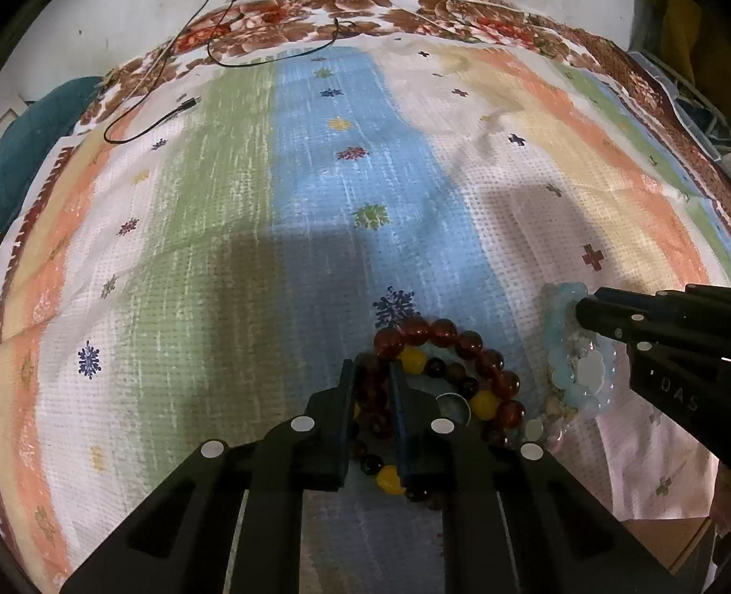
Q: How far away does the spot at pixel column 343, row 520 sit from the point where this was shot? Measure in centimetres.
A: Depth: 9.6 cm.
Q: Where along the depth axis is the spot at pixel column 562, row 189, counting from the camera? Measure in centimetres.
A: Estimated at 17.3 cm.
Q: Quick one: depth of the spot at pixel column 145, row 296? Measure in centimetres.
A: It's 13.7 cm away.
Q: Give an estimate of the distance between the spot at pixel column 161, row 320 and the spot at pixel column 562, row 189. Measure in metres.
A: That's roughly 0.280 m.
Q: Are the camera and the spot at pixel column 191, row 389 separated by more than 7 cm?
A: yes
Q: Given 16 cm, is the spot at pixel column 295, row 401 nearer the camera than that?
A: yes
